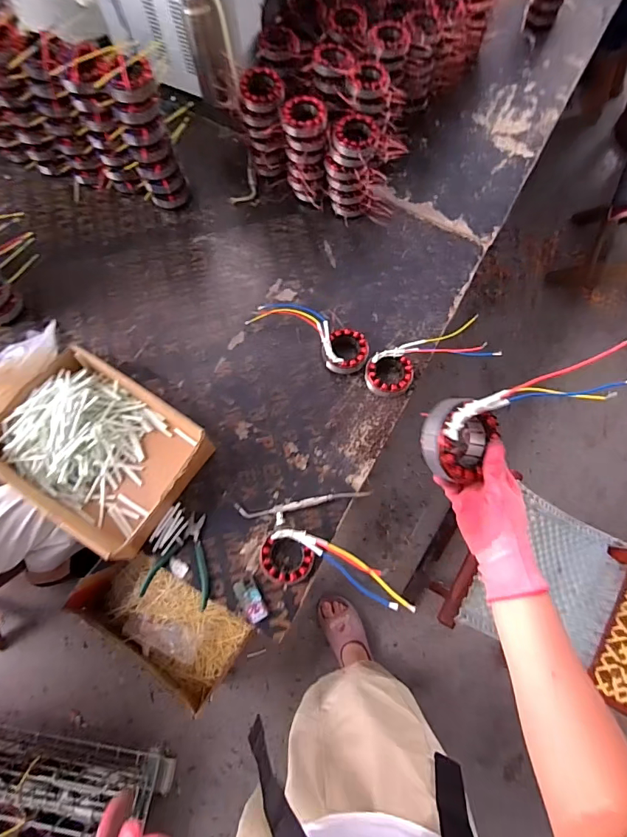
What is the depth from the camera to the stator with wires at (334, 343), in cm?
86.6
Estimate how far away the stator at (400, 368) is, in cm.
84.7
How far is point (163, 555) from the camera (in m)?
0.71
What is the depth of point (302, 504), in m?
0.76
